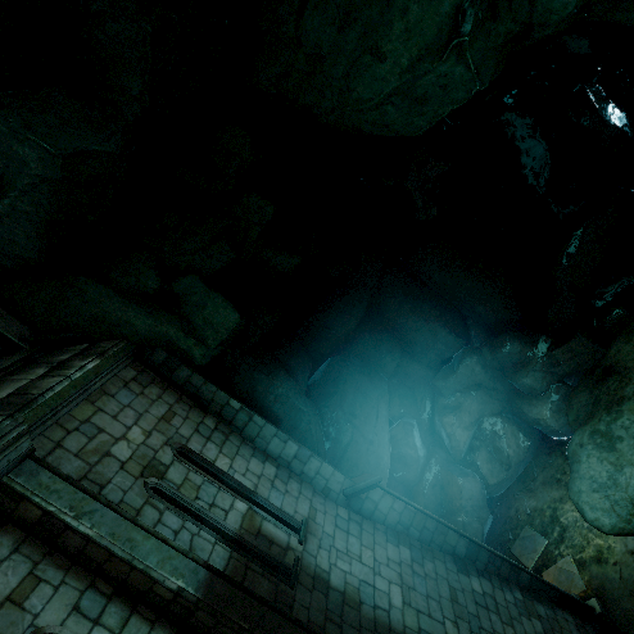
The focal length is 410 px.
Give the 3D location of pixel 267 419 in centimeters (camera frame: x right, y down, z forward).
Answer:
(-127, 263, 1063)

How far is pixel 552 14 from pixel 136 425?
9248 mm

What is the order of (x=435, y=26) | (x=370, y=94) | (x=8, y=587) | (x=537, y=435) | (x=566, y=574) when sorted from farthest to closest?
(x=537, y=435) → (x=566, y=574) → (x=370, y=94) → (x=435, y=26) → (x=8, y=587)

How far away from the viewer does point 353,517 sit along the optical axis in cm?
942

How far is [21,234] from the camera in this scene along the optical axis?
7313 millimetres

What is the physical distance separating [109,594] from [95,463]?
197 cm

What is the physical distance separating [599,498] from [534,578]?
4.98 metres

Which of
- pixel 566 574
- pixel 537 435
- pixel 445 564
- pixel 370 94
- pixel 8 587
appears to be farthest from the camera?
pixel 537 435

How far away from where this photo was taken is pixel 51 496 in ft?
17.7

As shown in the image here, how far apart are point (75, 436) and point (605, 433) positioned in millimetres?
9470

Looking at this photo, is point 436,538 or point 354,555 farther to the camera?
point 436,538

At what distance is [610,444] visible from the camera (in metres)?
7.49

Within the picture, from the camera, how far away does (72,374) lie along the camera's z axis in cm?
821

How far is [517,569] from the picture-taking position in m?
10.5

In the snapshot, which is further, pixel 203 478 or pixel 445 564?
pixel 445 564

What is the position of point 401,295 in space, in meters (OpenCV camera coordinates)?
(3.42, -0.85, 16.61)

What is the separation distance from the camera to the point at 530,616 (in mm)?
9688

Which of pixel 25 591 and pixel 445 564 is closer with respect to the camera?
pixel 25 591

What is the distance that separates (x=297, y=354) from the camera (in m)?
13.1

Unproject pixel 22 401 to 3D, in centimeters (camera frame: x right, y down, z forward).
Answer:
(-468, 134, 661)

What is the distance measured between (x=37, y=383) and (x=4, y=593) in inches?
132

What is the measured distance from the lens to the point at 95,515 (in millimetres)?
5544

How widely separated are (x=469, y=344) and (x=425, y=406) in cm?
327
